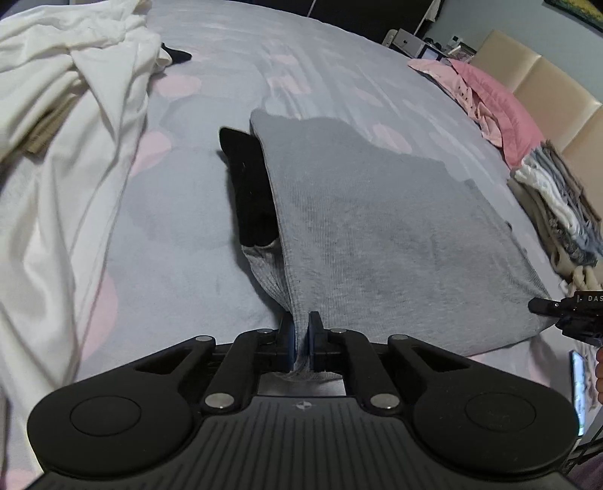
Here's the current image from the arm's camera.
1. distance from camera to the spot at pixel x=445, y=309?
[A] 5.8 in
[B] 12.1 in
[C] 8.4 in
[C]
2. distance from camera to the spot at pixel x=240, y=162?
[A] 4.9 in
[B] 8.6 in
[B]
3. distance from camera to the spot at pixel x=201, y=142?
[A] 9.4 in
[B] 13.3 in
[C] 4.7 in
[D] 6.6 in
[A]
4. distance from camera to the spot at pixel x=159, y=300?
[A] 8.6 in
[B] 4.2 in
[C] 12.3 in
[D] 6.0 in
[D]
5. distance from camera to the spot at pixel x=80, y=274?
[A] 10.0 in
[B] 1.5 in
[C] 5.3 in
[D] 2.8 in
[C]
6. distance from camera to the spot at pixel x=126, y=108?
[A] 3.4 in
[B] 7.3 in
[B]
